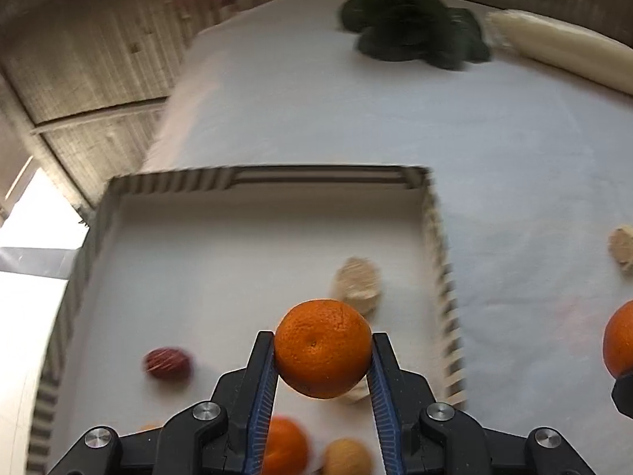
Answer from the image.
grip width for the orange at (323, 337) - 2.9 centimeters
